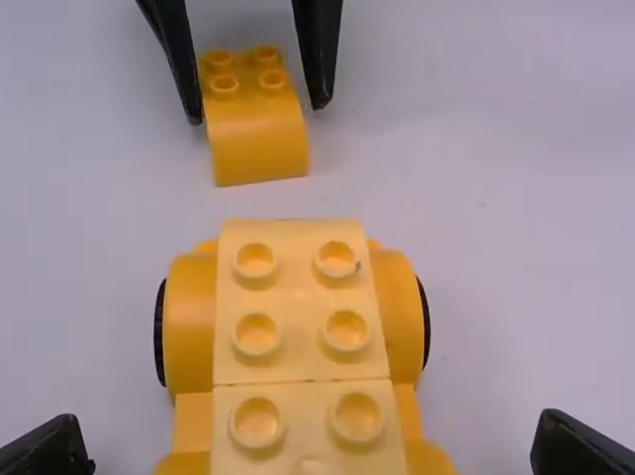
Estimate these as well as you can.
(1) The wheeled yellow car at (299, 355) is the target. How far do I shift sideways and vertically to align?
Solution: 0.2 centimeters left and 1.9 centimeters up
